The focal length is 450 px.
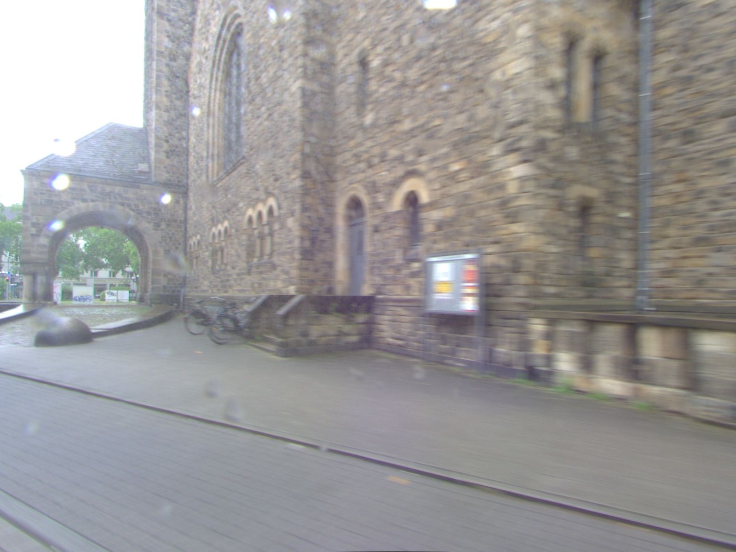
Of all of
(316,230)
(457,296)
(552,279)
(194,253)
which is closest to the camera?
(552,279)

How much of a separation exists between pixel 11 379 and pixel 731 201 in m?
12.2

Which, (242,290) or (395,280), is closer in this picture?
(395,280)

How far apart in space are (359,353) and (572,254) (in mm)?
4827

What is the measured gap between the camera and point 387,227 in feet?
33.6

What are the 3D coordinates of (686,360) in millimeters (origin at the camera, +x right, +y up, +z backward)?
(3529, -907, -4823)

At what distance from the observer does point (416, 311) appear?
29.8 ft

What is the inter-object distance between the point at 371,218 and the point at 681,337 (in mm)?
7243

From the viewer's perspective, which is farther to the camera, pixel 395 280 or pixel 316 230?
pixel 316 230

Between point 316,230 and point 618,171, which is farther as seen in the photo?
point 316,230

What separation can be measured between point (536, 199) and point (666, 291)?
3.32m

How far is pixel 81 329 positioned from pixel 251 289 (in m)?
4.83

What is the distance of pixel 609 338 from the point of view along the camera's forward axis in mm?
5574

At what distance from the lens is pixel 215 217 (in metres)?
20.1

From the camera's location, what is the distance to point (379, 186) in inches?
419

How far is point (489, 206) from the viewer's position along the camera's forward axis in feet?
24.8

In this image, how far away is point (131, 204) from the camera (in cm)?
2448

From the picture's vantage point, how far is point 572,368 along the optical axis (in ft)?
19.7

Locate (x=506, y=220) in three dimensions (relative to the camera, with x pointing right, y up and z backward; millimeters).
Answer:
(2261, 882, -7295)

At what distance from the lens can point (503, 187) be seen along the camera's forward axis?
733 centimetres

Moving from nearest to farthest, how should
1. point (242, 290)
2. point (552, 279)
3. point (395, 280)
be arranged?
point (552, 279)
point (395, 280)
point (242, 290)

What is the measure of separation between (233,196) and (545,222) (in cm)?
1342

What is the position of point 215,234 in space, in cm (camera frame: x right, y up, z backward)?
(-674, 176, -2051)
